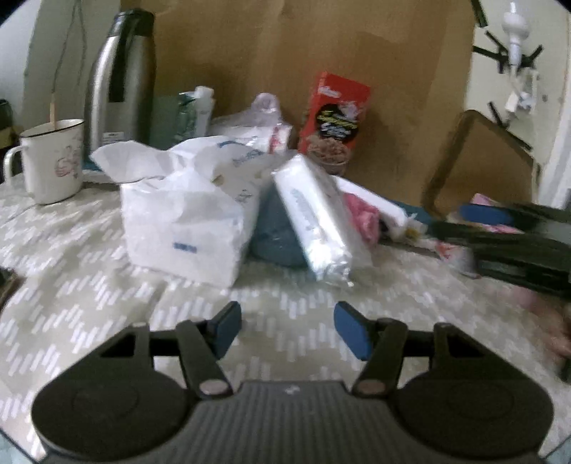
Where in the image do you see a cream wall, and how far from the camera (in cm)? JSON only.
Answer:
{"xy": [493, 86], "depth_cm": 39.2}

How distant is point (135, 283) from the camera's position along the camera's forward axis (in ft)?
0.502

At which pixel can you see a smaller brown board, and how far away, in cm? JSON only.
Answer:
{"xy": [482, 157], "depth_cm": 46.1}

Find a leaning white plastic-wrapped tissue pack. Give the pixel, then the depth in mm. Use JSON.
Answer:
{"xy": [314, 218], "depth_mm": 175}

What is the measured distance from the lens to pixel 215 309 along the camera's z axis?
156 mm

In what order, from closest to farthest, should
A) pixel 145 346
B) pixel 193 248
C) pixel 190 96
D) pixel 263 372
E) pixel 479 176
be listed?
pixel 145 346 < pixel 263 372 < pixel 193 248 < pixel 190 96 < pixel 479 176

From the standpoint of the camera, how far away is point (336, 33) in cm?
36.3

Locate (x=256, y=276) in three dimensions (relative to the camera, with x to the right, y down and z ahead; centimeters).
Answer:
(-2.6, 2.4, 19.2)

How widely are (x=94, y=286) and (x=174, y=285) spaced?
5.8 cm

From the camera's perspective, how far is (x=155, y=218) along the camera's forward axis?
0.484ft

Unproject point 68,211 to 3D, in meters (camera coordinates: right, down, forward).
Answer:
(-0.224, -0.032, 0.195)

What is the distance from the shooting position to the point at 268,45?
14.92 inches

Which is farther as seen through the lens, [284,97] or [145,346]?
[284,97]

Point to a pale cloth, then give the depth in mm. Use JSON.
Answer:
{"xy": [89, 286], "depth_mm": 138}

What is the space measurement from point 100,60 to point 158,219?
341mm

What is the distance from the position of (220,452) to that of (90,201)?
0.284 metres

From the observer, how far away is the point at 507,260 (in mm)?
115

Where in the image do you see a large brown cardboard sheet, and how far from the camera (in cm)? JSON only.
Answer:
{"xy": [296, 64], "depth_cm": 40.0}

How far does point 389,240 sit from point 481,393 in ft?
0.865

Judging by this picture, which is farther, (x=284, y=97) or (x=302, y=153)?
(x=284, y=97)

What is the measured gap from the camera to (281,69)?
1.325 ft

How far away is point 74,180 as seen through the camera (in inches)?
8.65
